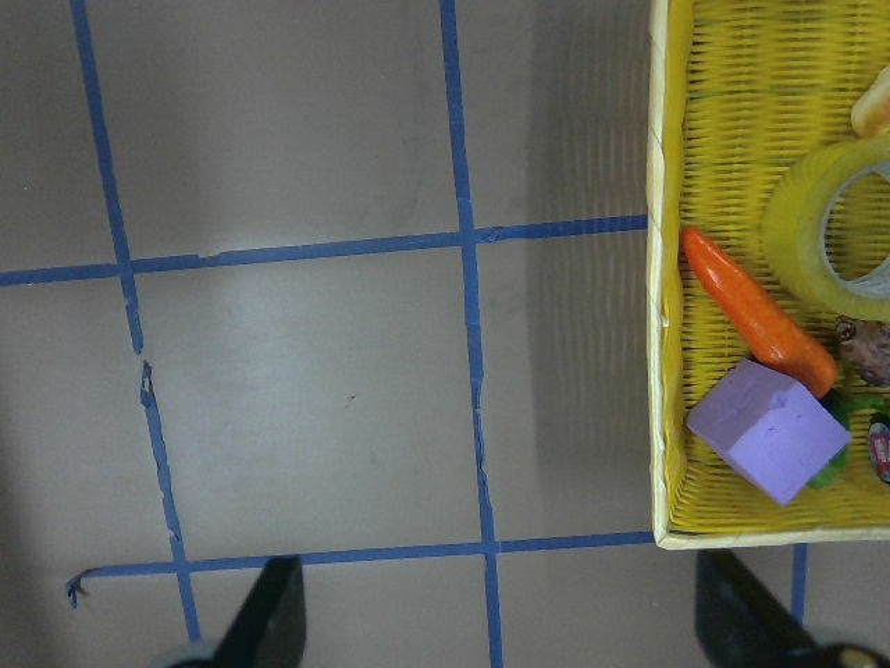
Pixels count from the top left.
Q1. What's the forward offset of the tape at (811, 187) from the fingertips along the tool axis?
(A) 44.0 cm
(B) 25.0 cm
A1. B

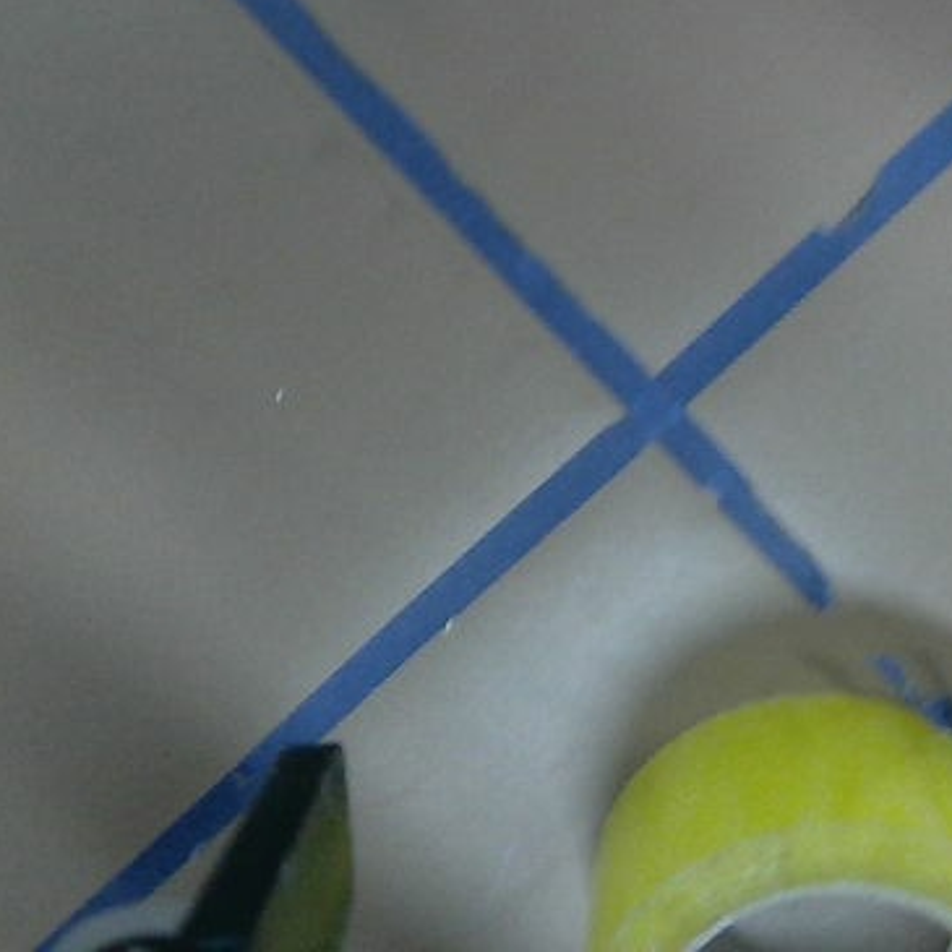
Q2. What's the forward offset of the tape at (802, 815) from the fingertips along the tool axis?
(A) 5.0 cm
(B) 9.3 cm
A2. B

